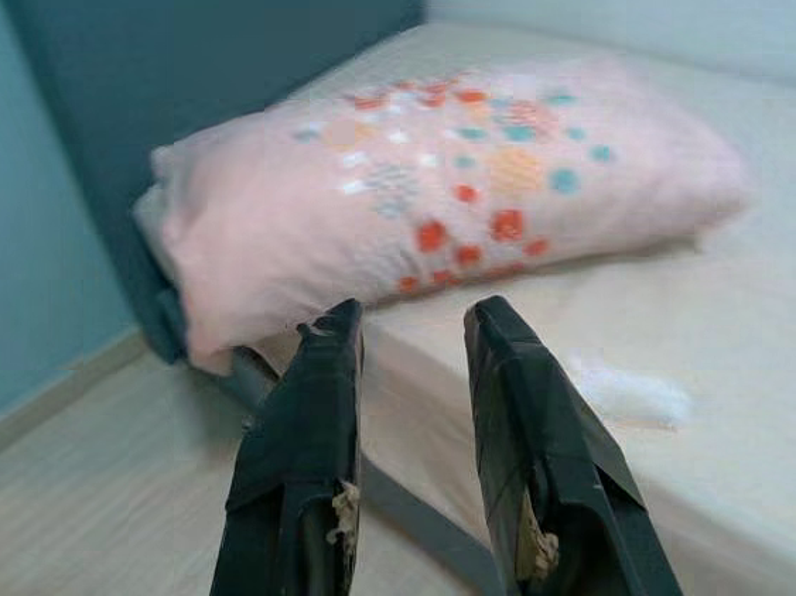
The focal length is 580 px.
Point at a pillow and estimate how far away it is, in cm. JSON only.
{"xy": [409, 187], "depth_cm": 54.9}
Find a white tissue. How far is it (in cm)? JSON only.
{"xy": [619, 394], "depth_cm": 49.7}
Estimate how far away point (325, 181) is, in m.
0.553
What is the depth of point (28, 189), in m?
0.866
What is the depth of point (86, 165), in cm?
83.8
